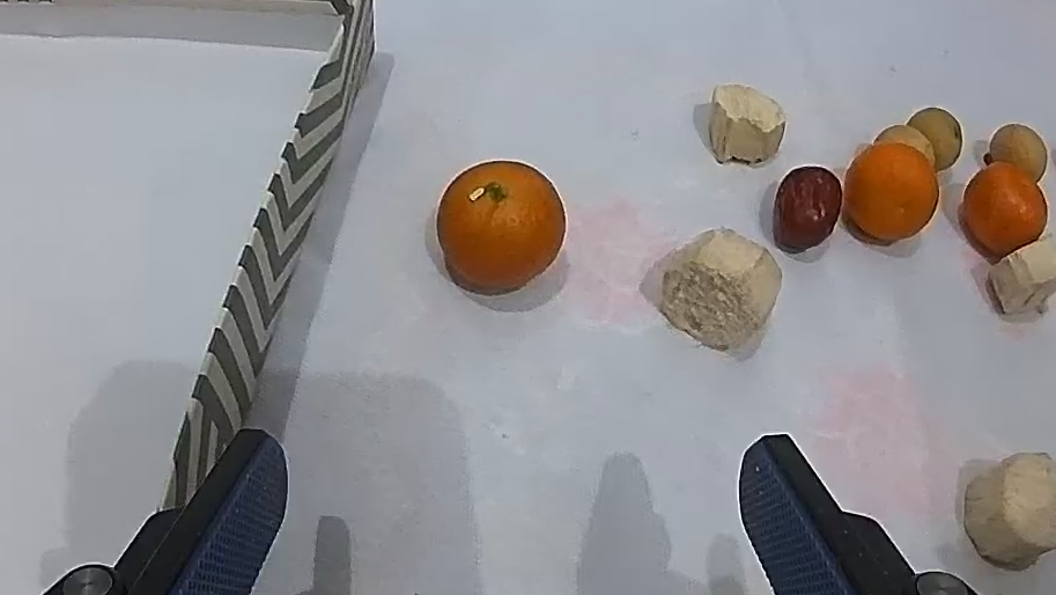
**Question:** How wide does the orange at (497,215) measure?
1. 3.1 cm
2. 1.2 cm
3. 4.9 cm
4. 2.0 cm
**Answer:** 1

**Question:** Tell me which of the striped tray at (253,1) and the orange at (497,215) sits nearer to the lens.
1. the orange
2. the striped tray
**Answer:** 1

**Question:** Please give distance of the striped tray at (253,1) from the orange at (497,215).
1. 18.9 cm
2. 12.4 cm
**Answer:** 2

